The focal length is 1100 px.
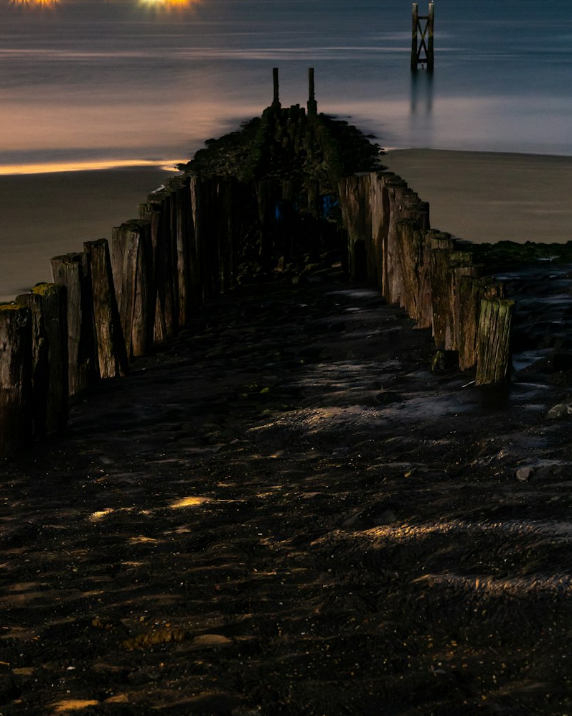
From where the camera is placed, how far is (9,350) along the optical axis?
6.12m

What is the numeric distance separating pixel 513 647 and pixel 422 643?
283 mm

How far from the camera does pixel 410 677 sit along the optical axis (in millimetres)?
3223

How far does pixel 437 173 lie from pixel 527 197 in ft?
12.0

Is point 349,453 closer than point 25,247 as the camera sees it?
Yes

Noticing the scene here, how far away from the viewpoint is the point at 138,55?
7356 centimetres

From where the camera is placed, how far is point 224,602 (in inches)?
154

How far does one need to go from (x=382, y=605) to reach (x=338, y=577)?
32cm

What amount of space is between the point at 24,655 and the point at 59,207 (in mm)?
13742

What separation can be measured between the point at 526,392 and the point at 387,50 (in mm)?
72155

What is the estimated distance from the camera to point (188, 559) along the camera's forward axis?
4383 millimetres

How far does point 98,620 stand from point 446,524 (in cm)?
142

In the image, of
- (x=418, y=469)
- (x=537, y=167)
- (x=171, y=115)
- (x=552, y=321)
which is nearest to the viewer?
(x=418, y=469)

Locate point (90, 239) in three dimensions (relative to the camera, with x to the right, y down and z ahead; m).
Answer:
(-2.58, -1.57, 14.50)

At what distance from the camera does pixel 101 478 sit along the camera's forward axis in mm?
5650

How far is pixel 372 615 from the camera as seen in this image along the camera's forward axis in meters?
3.67

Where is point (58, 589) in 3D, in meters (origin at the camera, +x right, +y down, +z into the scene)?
(-0.87, 0.88, 4.15)

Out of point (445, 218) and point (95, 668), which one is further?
point (445, 218)

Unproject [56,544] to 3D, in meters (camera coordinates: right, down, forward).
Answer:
(-0.99, 0.80, 4.70)

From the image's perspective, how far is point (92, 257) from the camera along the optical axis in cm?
753

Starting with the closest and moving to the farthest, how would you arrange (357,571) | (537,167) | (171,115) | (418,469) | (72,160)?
(357,571)
(418,469)
(537,167)
(72,160)
(171,115)

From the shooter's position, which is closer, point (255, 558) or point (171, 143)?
point (255, 558)

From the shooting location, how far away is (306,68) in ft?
182
